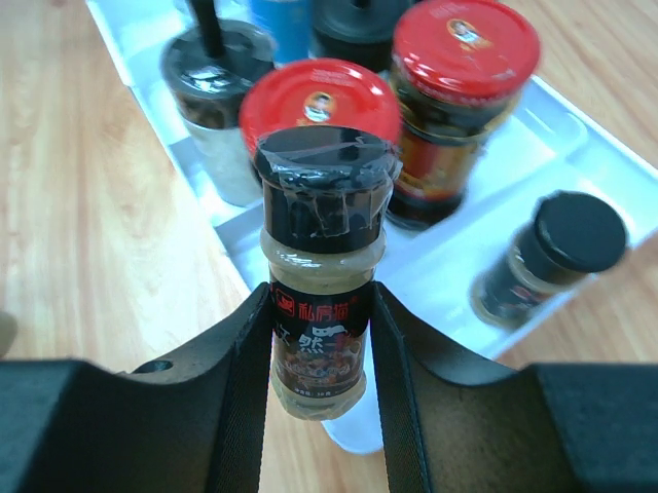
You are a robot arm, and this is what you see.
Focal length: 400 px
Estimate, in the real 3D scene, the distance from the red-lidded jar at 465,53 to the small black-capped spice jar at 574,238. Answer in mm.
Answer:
93 mm
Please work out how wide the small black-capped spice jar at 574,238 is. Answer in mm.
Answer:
36 mm
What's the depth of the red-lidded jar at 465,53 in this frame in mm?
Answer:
173 mm
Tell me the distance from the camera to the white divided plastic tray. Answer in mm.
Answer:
316 mm
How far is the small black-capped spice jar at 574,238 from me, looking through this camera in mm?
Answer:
171 mm
